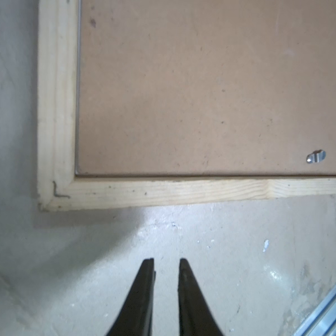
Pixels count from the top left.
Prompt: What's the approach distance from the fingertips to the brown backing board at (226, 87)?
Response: approximately 80 millimetres

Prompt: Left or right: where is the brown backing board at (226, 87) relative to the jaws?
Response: right

